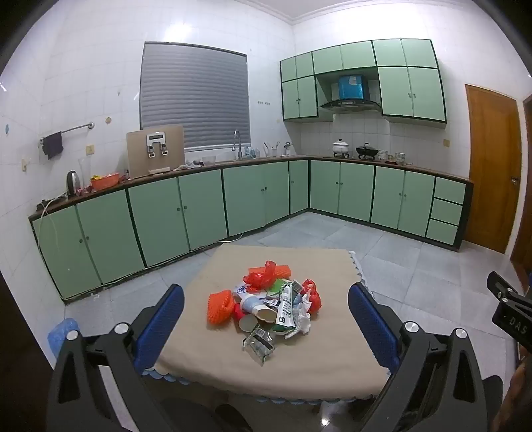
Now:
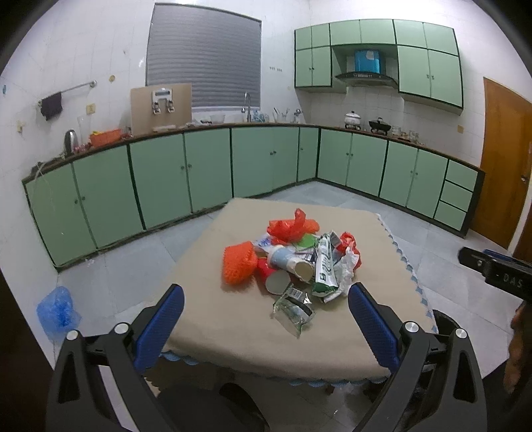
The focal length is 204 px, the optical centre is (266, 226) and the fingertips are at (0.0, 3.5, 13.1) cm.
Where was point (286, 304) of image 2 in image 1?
[253, 341]
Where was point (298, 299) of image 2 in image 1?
[262, 337]
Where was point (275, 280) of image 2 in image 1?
[246, 321]
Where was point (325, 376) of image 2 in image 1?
[284, 395]
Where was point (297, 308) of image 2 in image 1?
[260, 344]
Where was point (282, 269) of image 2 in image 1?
[250, 313]
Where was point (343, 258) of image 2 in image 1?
[300, 304]
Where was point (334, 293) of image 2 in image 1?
[293, 332]
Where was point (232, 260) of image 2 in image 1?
[214, 305]
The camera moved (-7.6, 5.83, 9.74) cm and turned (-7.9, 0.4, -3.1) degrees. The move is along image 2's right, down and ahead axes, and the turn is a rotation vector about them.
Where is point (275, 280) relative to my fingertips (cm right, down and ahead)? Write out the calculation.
In image 1: (246, 321)
Lens distortion: too large to triangulate
Depth ~ 35.9 cm
Right of the camera ~ 1.8 cm
Down from the camera ~ 9.7 cm
From the fingertips = (right, down, depth) - fingertips = (1.8, 9.7, 35.9) - (0.0, 3.5, 13.1) = (1.8, 6.2, 22.8) cm
Between the fingers? no
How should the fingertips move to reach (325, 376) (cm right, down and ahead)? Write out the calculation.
In image 1: (284, 395)
Lens distortion: too large to triangulate
Depth ~ 24.1 cm
Right of the camera ~ 9.1 cm
Down from the camera ~ 23.0 cm
From the fingertips = (right, down, depth) - fingertips = (9.1, 23.0, 24.1) - (0.0, 3.5, 13.1) = (9.1, 19.5, 11.0) cm
Between the fingers? no
